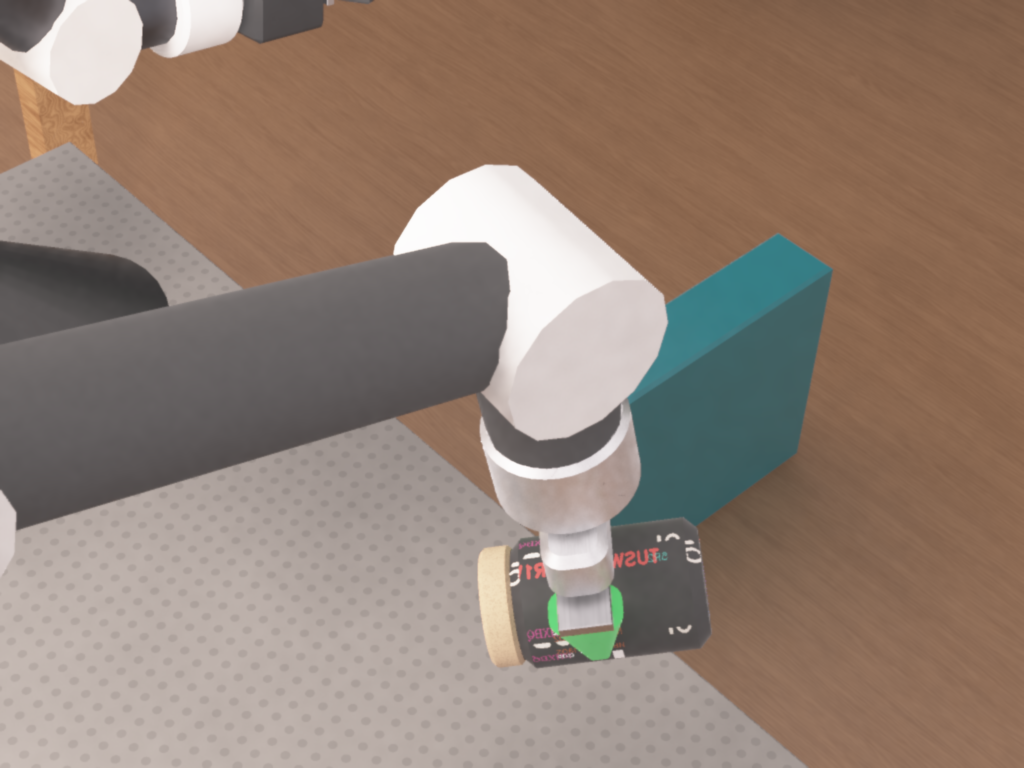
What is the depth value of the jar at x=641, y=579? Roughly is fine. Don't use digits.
Eighty-five centimetres.

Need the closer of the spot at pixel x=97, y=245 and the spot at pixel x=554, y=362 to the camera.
The spot at pixel x=554, y=362.

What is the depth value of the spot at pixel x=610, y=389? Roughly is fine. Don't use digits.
Seventy-three centimetres.

